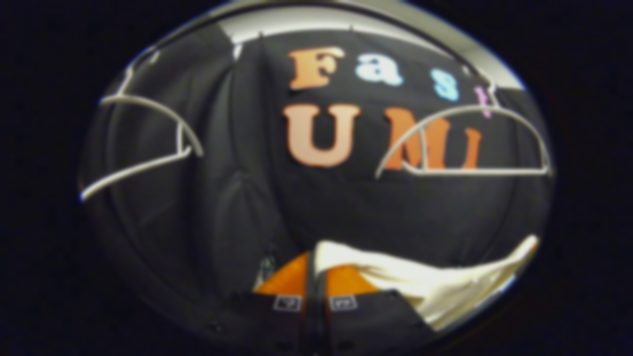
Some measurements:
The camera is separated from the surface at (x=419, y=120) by 63.5 cm.
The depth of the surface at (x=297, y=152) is 78.9 cm.
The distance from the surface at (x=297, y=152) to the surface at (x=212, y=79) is 66.3 cm.
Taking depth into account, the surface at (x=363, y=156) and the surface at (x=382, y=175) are 14.9 cm apart.
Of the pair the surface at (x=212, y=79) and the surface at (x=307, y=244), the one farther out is the surface at (x=307, y=244).
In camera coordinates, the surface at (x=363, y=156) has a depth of 74.7 cm.
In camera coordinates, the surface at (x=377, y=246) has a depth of 87.9 cm.
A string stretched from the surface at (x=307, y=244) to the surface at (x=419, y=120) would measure 107.3 cm.
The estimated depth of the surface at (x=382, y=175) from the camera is 75.6 cm.
